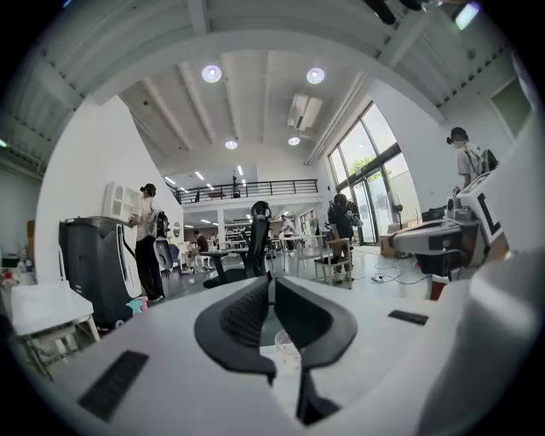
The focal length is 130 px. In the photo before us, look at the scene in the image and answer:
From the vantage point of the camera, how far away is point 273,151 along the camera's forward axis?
22.411 ft

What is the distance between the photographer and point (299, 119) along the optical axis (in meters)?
4.044

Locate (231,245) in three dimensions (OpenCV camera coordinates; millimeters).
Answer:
(-1952, 1460, 6044)

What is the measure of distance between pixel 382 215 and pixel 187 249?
6552mm

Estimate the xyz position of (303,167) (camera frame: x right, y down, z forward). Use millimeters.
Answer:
(1871, -2805, 6989)

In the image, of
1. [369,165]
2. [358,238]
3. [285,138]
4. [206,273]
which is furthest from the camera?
[285,138]

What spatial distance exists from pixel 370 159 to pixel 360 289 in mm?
4410

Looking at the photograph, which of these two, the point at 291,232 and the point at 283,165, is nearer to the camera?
the point at 291,232

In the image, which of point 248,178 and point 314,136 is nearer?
point 314,136

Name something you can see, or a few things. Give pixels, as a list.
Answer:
- cup (288, 347)

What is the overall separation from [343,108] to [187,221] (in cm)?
900.5

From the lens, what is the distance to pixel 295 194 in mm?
6621

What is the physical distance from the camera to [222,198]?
6.354 m

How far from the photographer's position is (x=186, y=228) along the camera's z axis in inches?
257.57

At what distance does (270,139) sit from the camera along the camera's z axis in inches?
254.85

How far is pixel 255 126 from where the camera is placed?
559.1 centimetres

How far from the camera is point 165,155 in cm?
554.4

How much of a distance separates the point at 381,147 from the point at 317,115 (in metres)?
3.067
